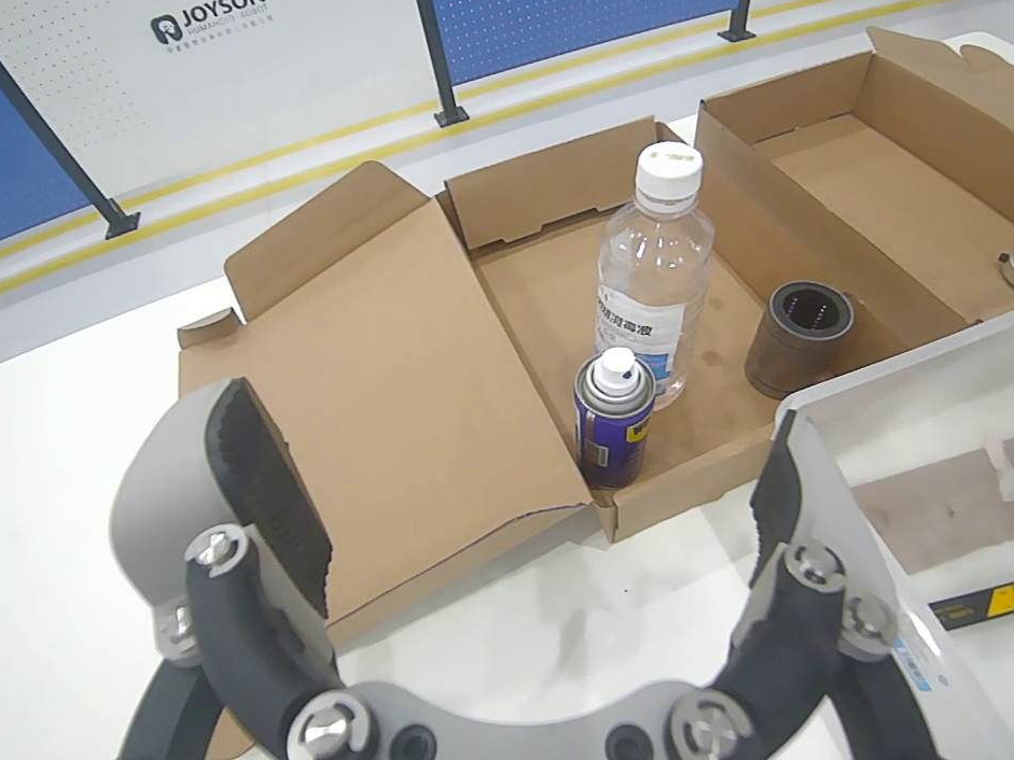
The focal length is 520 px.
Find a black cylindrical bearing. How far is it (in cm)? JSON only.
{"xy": [795, 332], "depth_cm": 31.4}
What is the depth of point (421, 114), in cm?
224.4
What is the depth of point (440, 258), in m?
0.401
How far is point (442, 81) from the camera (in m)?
2.159
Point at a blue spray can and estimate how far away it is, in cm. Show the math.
Location: (613, 423)
Endpoints: (575, 418), (650, 418)
Span in pixels = 650 - 575 = 75 px
Physical span ≈ 4.0 cm
Depth = focal length × physical span / span in pixels = 520 × 4.0 / 75 = 27.7 cm
